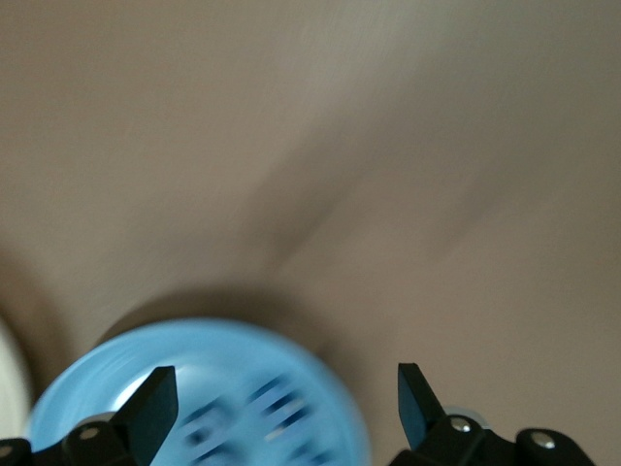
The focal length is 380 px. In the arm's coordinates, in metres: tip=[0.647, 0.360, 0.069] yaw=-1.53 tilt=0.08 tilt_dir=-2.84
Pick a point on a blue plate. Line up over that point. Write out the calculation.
Blue plate: at (262, 403)
Going straight down, the gripper lands at: (291, 308)
Error right in the image ≈ -0.019 m
Error up in the image ≈ -0.058 m
Image right, in the arm's axes = (cos(yaw), sin(yaw)) = (cos(-1.53), sin(-1.53)) = (0.041, -0.999)
Image up, in the arm's axes = (-sin(yaw), cos(yaw)) = (0.999, 0.041)
Move = error right * image right + error up * image up = -0.019 * (0.041, -0.999) + (-0.058) * (0.999, 0.041) = (-0.059, 0.017) m
Target = tip + move = (0.647, 0.360) + (-0.059, 0.017) = (0.588, 0.377) m
Length of the move = sqrt((-0.059)^2 + 0.017^2) = 0.061 m
Already lined up (within 0.02 m)? 0.061 >= 0.02, so no
